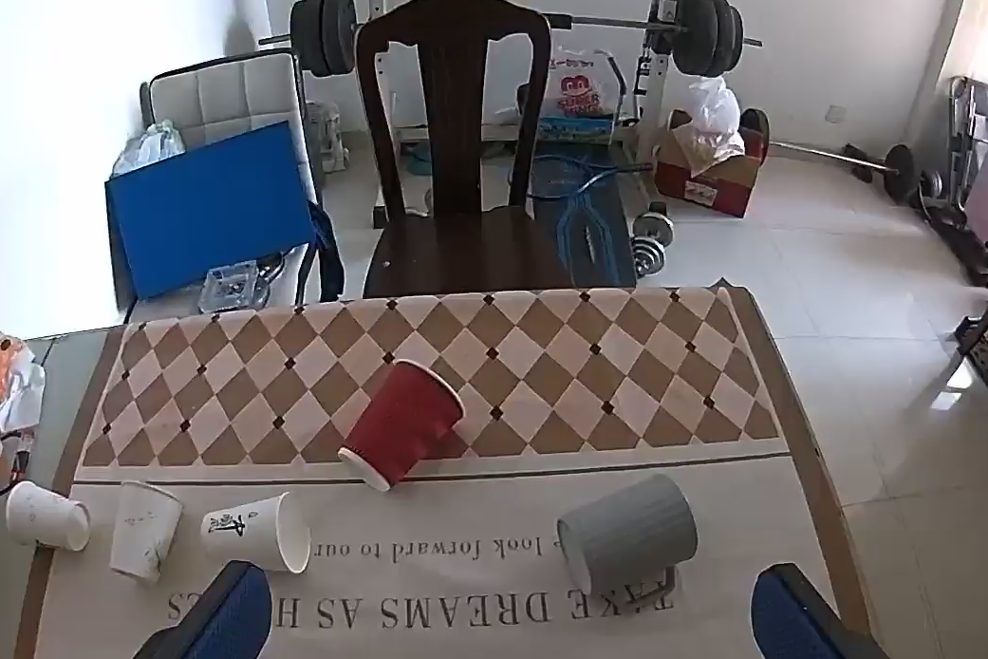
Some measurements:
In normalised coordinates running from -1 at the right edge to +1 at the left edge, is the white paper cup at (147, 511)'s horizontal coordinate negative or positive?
Positive
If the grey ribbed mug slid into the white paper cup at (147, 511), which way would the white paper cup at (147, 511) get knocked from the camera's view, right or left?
Left
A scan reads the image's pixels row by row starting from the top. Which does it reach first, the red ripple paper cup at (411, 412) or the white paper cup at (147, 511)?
The red ripple paper cup
